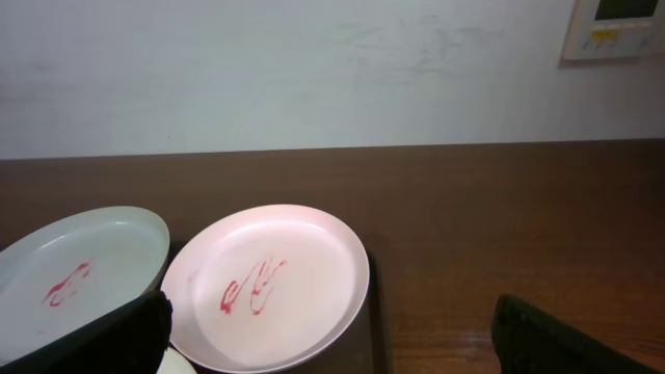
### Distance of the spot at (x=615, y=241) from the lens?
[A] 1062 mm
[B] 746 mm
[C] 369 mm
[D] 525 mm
[C] 369 mm

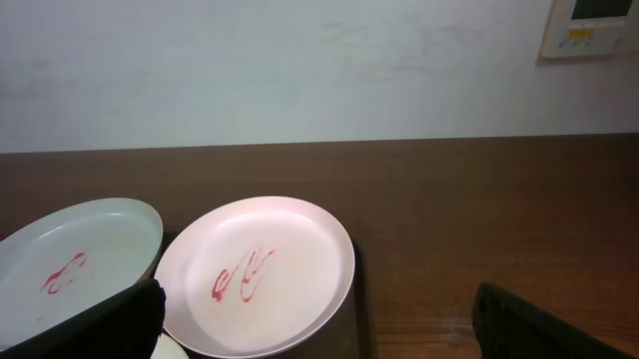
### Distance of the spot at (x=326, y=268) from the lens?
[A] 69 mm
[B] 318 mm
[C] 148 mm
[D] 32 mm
[B] 318 mm

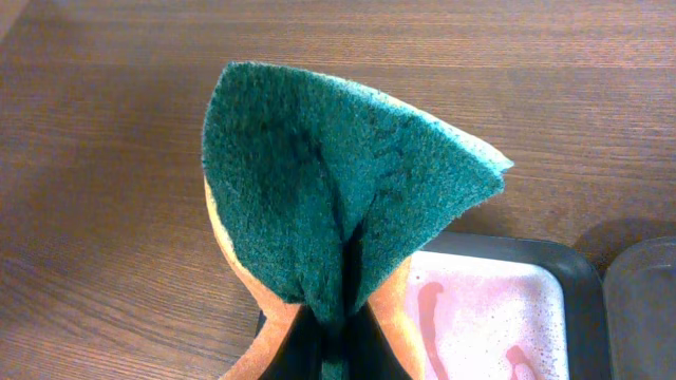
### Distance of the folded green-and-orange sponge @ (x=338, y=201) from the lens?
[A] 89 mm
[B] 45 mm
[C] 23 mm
[A] 89 mm

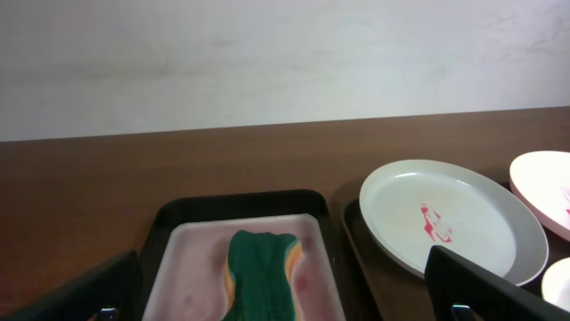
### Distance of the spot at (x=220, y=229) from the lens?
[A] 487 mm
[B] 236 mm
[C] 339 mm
[C] 339 mm

